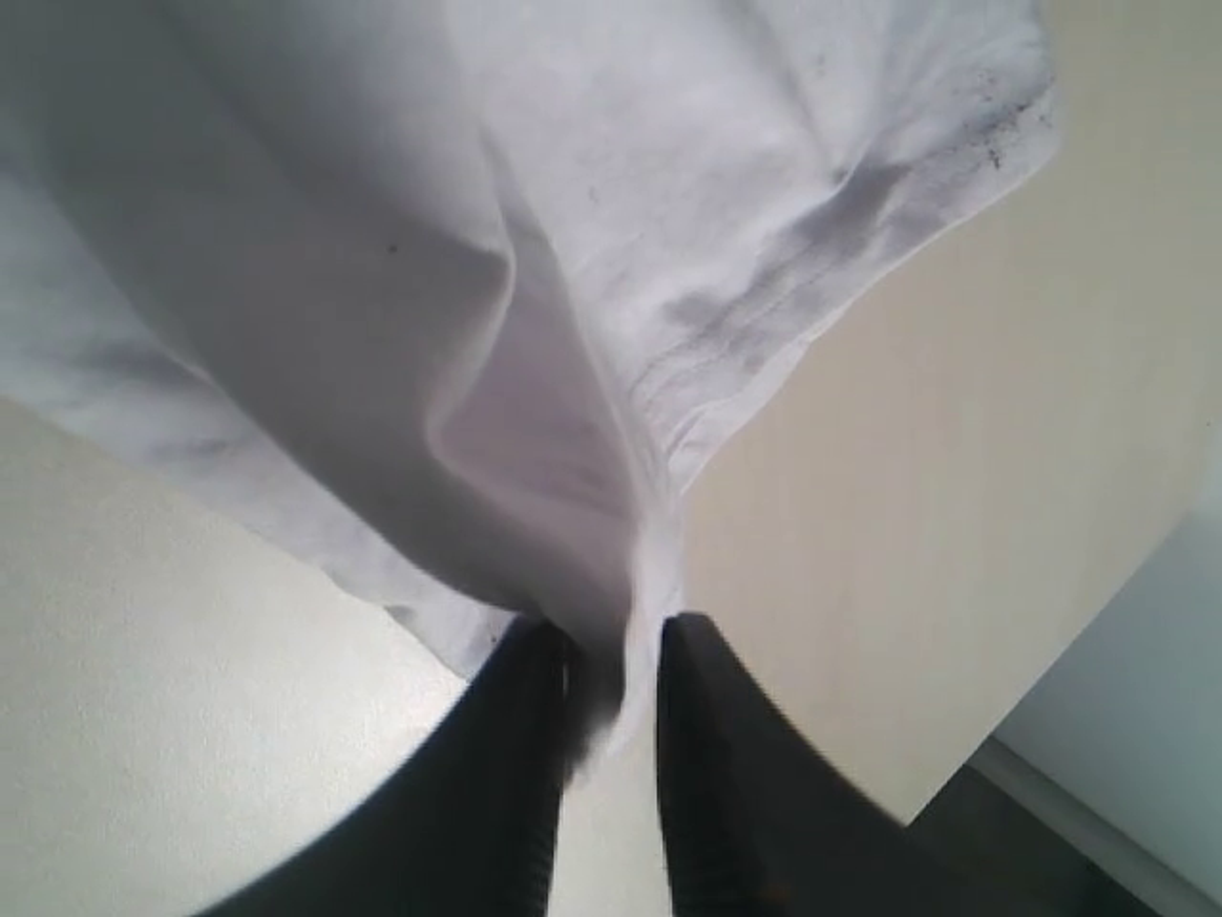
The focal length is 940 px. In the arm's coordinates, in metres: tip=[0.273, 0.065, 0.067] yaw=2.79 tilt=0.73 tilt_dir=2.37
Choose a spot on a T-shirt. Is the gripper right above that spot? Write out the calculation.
T-shirt: at (575, 287)
Where the gripper would land: (355, 420)
Offset right in the picture ≈ 0.056 m
Offset up in the picture ≈ 0.004 m
Picture right, in the arm's axes = (cos(yaw), sin(yaw)) = (cos(2.79), sin(2.79)) = (-0.939, 0.344)
Picture up, in the arm's axes = (-sin(yaw), cos(yaw)) = (-0.344, -0.939)
Move = offset right × picture right + offset up × picture up = 0.056 × (-0.939, 0.344) + 0.004 × (-0.344, -0.939) = (-0.054, 0.016) m
Target = tip + move = (0.273, 0.065) + (-0.054, 0.016) = (0.219, 0.081) m
Length of the move = √((-0.054)² + 0.016²) = 0.056 m
Lined up (within 0.02 m)? 0.056 ≥ 0.02, so no
